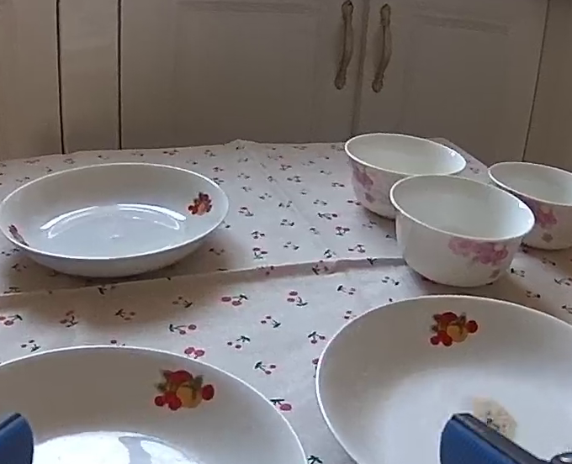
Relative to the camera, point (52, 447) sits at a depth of 27.7 centimeters.
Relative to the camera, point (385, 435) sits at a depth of 30.4 centimeters.
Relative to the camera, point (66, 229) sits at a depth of 50.3 centimeters.
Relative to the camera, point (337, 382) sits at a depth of 31.2 centimeters.
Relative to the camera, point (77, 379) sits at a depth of 30.0 centimeters.
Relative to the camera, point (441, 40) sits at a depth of 101.5 centimeters.
